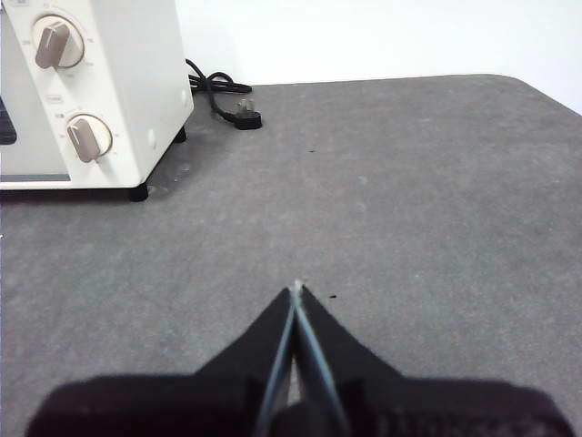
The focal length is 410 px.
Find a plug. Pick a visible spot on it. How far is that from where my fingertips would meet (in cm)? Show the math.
Where the fingertips would meet: at (297, 296), depth ≈ 13.4 cm
Plug: at (247, 118), depth ≈ 55.6 cm
Forward = object depth - fingertip depth = 55.6 - 13.4 = 42.2 cm
Right of the fingertips ≈ -6.8 cm
Down from the fingertips ≈ -15.9 cm
Straight-line distance = sqrt(forward^2 + right^2 + down^2) = sqrt(42.2^2 + (-6.8)^2 + (-15.9)^2) = 45.6 cm
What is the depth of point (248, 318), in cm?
27.9
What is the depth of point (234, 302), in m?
0.29
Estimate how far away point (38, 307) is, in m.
0.29
